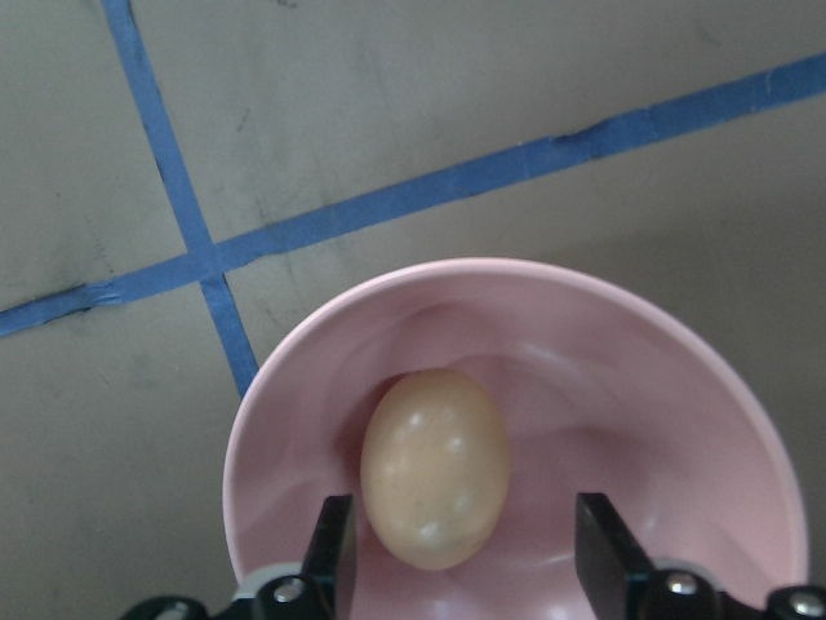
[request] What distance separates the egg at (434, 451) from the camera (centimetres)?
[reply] approx. 16.2 cm
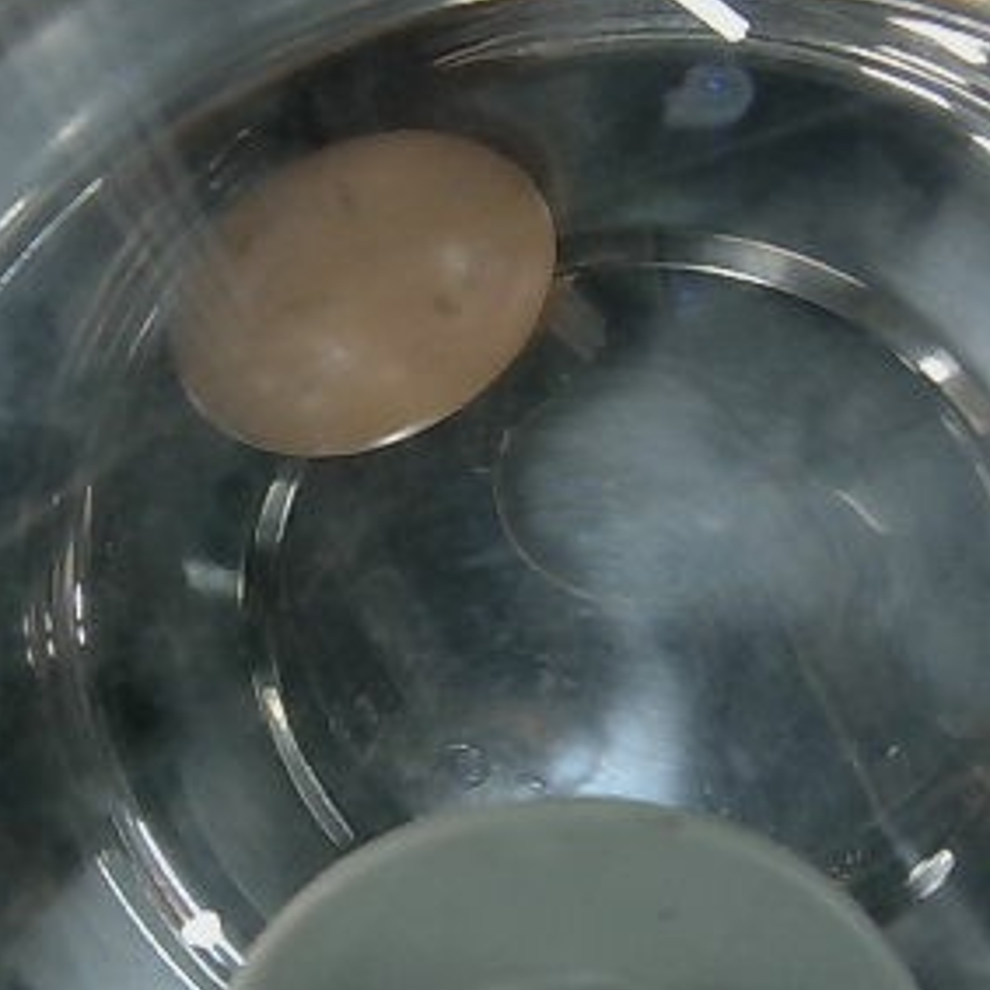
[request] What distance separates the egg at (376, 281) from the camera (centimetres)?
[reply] approx. 22.7 cm
